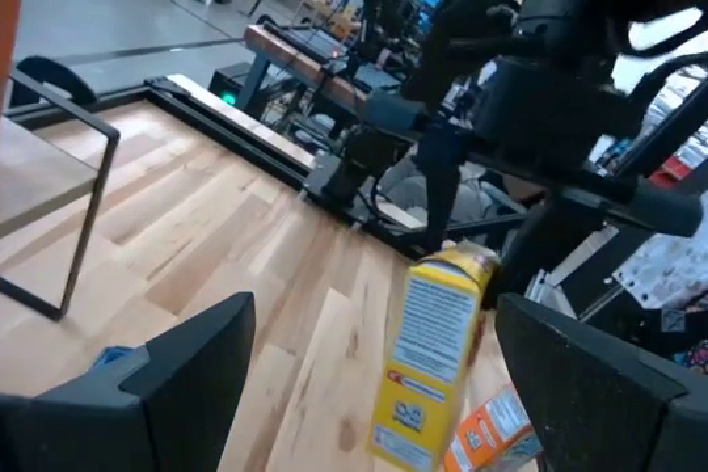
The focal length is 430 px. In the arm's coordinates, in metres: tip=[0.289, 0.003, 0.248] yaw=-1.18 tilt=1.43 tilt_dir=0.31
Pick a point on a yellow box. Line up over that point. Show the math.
Yellow box: at (439, 323)
Going straight down, the gripper lands: below the picture
Offset right in the picture ≈ 0.073 m
Offset up in the picture ≈ 0.087 m
Picture right, in the arm's axes = (cos(yaw), sin(yaw)) = (cos(-1.18), sin(-1.18)) = (0.381, -0.925)
Picture up, in the arm's axes = (-sin(yaw), cos(yaw)) = (0.925, 0.381)
Move = offset right * picture right + offset up * picture up = 0.073 * (0.381, -0.925) + 0.087 * (0.925, 0.381) = (0.108, -0.034) m
New position = tip + move = (0.289, 0.003) + (0.108, -0.034) = (0.397, -0.031) m
Length of the move = sqrt(0.108^2 + (-0.034)^2) = 0.113 m
Lined up before moving (within 0.02 m)? 0.113 >= 0.02, so no
